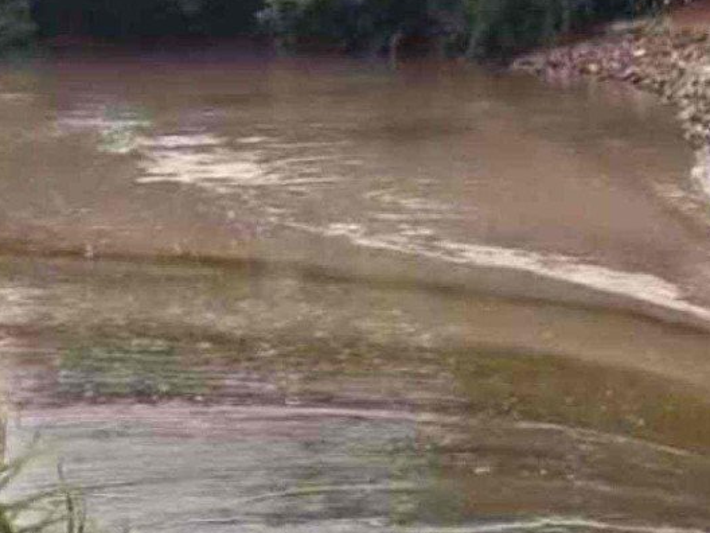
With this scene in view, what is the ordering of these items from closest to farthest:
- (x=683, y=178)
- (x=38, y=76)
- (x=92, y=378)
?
1. (x=92, y=378)
2. (x=683, y=178)
3. (x=38, y=76)

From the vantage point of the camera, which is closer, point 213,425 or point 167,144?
point 213,425

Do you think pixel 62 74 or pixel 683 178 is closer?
pixel 683 178

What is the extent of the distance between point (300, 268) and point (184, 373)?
3457 mm

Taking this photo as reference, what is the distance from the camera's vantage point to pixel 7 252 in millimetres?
15731

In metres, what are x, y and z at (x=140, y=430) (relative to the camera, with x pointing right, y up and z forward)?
(-1.30, -0.99, 10.37)

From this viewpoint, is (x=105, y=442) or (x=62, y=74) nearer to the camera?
(x=105, y=442)

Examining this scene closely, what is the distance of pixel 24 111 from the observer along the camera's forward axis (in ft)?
85.8

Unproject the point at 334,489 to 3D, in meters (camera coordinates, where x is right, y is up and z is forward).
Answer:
(-0.11, -1.24, 9.36)

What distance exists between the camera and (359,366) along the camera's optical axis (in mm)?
11810

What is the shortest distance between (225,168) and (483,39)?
41.5 feet

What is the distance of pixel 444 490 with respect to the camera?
9.32 meters

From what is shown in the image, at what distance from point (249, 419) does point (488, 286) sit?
161 inches

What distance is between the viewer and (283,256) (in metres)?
15.4

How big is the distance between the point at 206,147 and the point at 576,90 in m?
7.49

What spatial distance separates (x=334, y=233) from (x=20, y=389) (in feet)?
18.8

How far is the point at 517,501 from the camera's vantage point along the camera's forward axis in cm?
919

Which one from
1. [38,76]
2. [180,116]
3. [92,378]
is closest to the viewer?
[92,378]

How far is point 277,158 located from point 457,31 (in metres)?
12.6

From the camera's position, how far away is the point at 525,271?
1473cm

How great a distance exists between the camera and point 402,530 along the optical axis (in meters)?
8.70

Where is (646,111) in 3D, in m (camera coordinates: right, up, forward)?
(4.16, 2.22, 23.64)

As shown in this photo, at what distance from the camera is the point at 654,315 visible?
1329 centimetres
